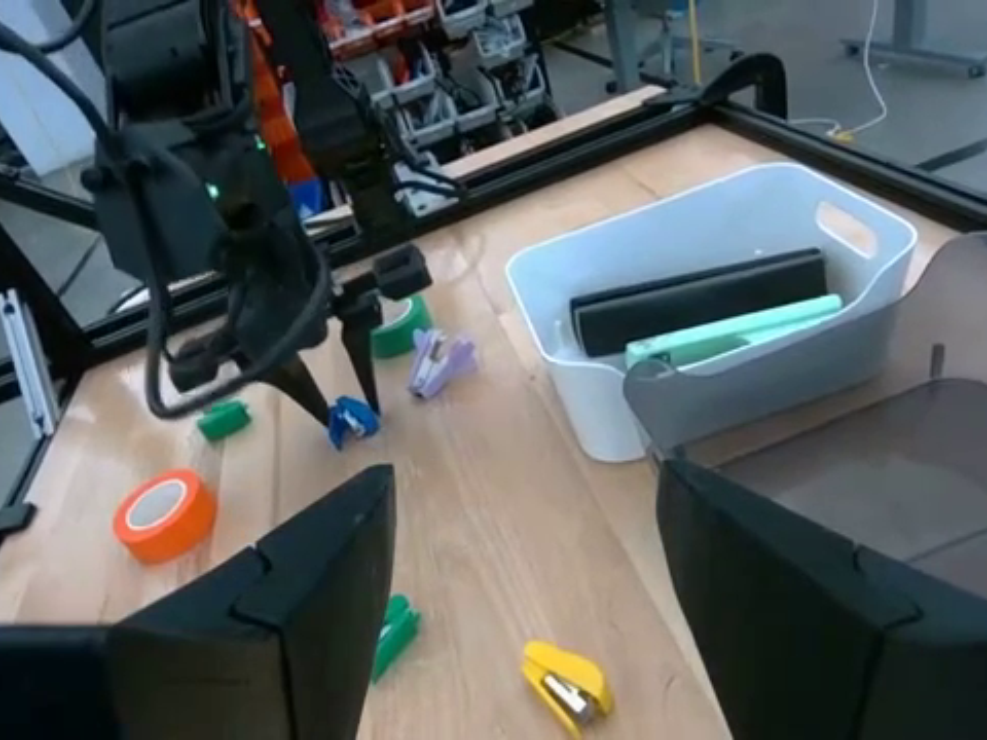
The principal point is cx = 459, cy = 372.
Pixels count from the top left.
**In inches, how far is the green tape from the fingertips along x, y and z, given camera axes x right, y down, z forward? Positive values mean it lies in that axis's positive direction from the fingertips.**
(-2.2, -2.3, 16.3)

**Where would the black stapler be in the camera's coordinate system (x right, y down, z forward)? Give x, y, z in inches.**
(5.5, -1.8, 15.7)

